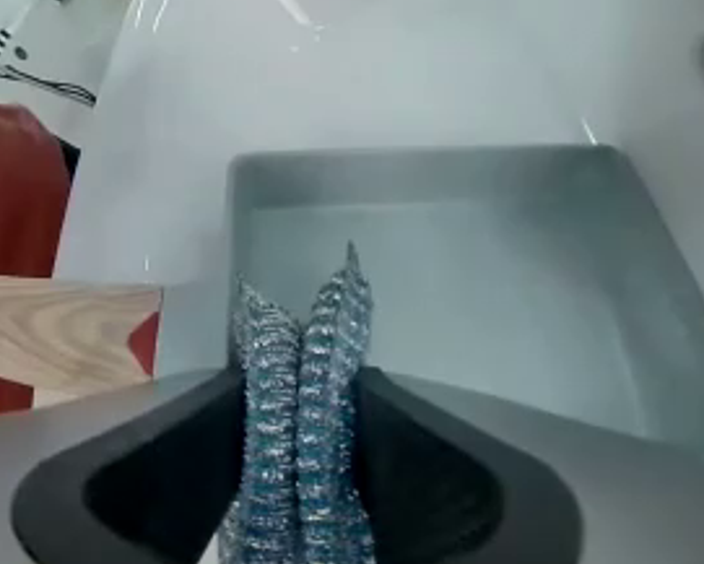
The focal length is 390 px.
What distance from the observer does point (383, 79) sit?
23.9 cm

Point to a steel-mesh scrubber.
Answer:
(310,417)

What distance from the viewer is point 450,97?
22.1cm

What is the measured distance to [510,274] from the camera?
18.5 centimetres

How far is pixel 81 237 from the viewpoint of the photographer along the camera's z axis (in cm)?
15.4

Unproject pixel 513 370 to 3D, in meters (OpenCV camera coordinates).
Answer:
(0.070, 0.040, 0.173)

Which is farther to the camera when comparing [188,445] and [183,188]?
[183,188]

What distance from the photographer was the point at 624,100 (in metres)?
0.160

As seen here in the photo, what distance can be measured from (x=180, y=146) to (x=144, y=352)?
105 millimetres

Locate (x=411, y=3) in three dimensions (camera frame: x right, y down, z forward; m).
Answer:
(0.050, -0.201, 0.242)

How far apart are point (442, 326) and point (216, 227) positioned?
0.348ft

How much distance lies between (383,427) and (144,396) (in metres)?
0.055

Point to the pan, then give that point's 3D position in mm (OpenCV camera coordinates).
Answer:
(479,279), at (60, 0, 185)

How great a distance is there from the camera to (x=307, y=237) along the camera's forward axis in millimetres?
177

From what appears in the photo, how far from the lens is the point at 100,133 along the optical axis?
0.175 m

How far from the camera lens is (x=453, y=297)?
183 millimetres

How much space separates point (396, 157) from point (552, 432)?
12.5 centimetres

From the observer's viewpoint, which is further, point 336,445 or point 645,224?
point 645,224

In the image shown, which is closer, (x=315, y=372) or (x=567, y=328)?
(x=315, y=372)
